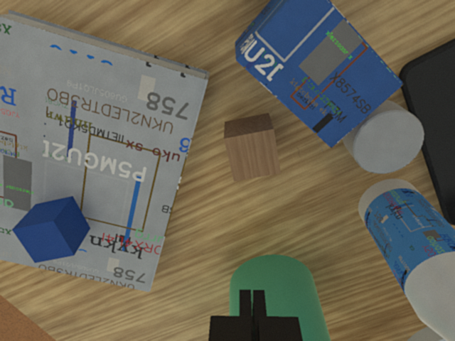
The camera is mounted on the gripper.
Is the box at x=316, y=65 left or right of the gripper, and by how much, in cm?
Close to 3.1 centimetres right.

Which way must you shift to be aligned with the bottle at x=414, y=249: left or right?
Right.

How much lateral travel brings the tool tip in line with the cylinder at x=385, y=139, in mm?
Roughly 93 millimetres right for the cylinder at x=385, y=139.

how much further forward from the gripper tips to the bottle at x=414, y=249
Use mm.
59 millimetres along the approach axis.

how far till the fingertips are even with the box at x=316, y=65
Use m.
0.060 metres forward.

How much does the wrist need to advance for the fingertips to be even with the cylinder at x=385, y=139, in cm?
10.5 centimetres.

